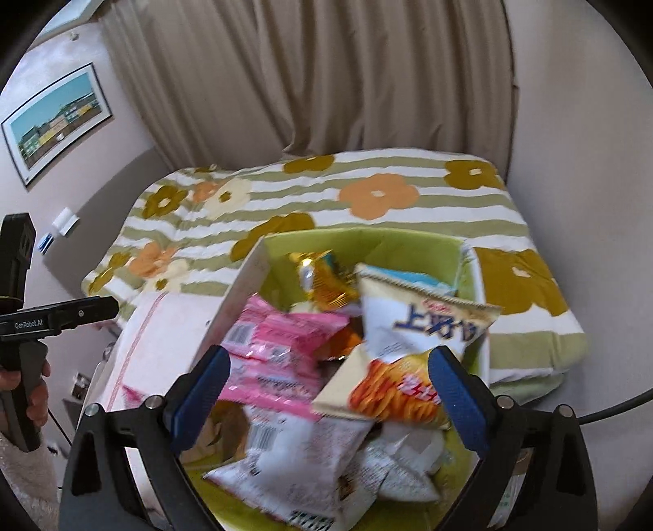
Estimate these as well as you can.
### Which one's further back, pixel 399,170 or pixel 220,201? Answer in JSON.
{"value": "pixel 220,201"}

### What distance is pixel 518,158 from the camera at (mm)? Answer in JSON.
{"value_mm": 786}

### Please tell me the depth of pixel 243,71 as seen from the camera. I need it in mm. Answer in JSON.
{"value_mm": 927}

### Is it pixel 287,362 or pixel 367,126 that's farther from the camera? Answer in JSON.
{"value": "pixel 367,126"}

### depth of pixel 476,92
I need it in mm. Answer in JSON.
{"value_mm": 752}

